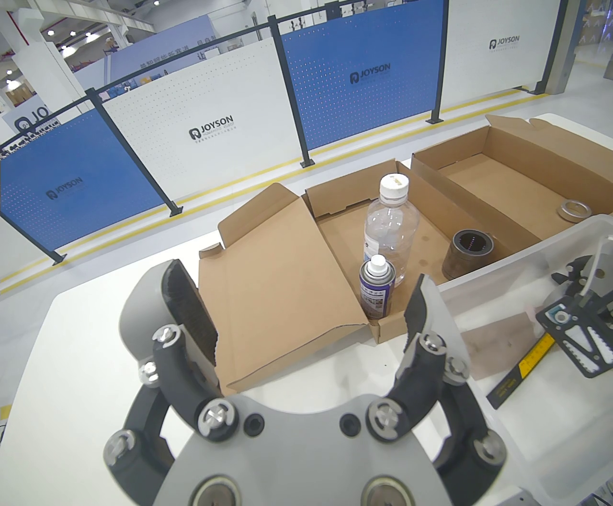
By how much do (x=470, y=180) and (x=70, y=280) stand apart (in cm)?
319.0

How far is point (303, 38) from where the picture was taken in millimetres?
1710

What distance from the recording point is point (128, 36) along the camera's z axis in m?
1.85

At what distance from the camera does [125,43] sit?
1855mm

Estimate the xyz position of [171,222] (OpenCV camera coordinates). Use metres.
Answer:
(-1.331, -0.416, 2.302)

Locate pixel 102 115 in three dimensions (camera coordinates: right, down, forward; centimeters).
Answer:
(-159.6, -117.9, 170.9)

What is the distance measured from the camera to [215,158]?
2185 mm

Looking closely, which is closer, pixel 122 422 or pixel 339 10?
pixel 122 422

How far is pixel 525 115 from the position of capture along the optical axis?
2.04 meters

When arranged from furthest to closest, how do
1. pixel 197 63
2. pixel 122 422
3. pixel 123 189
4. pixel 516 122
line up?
1. pixel 123 189
2. pixel 197 63
3. pixel 516 122
4. pixel 122 422

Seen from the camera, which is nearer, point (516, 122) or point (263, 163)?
point (516, 122)

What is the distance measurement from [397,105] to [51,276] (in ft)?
13.39

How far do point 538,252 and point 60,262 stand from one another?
370.1 centimetres

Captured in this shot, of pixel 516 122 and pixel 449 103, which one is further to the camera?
pixel 449 103

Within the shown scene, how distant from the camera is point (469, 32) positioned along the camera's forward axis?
1.85 m

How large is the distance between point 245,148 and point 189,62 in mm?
767

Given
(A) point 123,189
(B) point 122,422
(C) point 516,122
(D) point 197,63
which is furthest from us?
(A) point 123,189

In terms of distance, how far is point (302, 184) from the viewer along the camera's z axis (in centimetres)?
219.3

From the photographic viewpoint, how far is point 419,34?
1.81 metres

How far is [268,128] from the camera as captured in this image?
2.11 meters

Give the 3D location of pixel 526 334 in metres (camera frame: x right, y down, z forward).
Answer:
(0.295, 0.093, 0.282)

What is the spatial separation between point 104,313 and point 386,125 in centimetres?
284.1

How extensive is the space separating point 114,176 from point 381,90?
8.642ft
